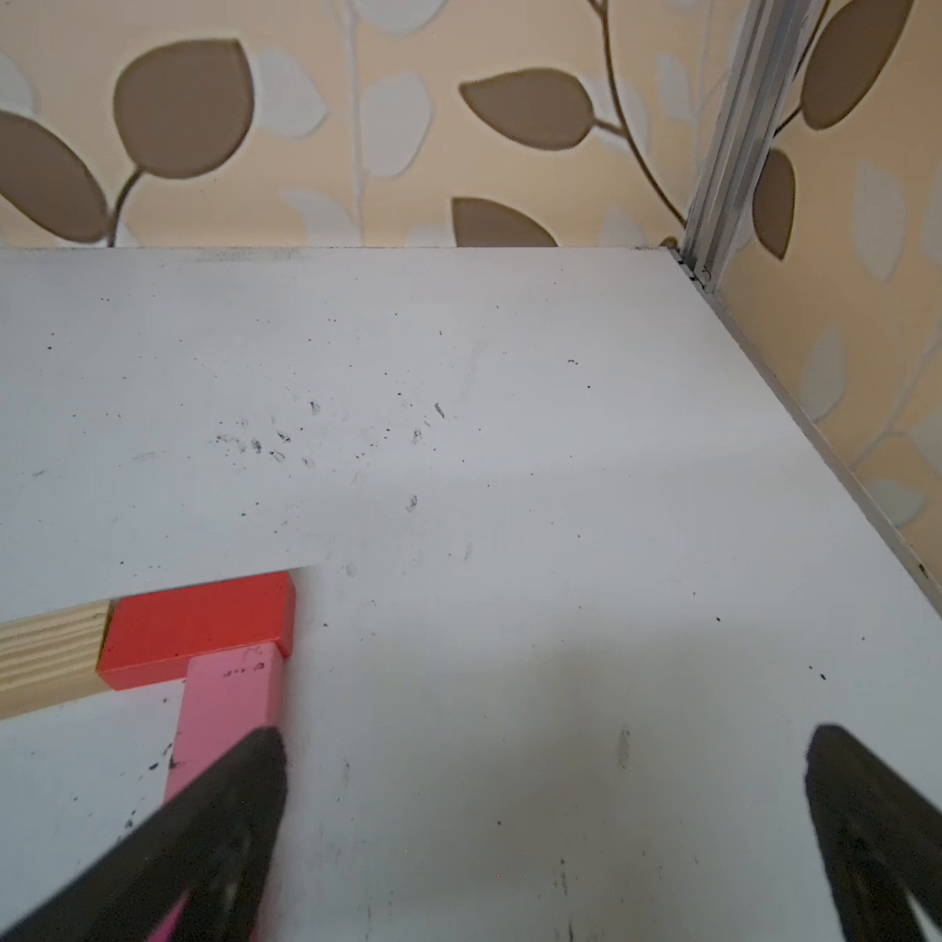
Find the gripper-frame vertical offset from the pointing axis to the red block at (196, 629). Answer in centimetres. Shift 5.9 cm down.
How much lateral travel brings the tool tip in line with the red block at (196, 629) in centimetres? 13.4 cm left or so.
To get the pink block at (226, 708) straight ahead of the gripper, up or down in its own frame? It's down in the gripper's frame.
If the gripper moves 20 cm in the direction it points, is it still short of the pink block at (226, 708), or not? No
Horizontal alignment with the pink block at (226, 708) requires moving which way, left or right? I'm going with left.
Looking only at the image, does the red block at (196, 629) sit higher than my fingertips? Yes.
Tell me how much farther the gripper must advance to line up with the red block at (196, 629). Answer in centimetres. 9.4 cm ahead.
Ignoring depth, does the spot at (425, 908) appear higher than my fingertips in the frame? No.
